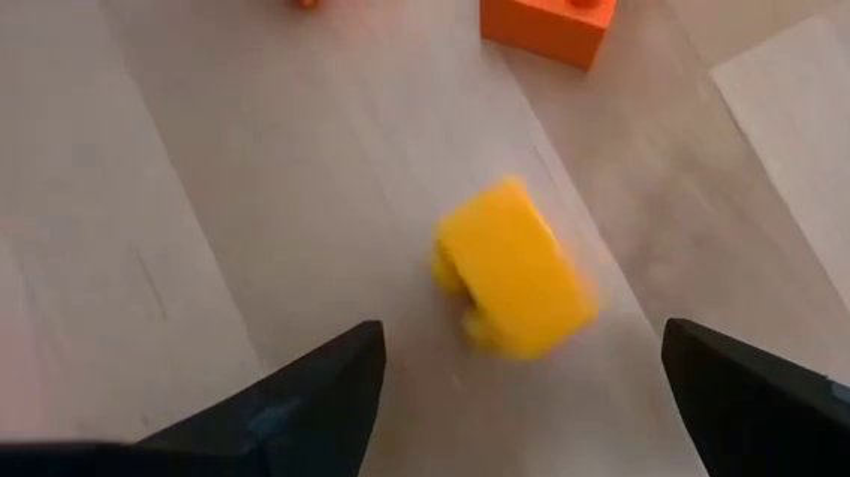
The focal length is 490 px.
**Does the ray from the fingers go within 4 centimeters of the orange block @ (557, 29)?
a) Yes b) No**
b

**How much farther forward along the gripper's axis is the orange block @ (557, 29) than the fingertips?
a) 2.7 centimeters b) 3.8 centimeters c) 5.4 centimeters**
b

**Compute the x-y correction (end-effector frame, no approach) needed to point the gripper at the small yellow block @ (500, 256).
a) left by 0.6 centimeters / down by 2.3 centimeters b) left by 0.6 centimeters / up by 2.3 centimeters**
b

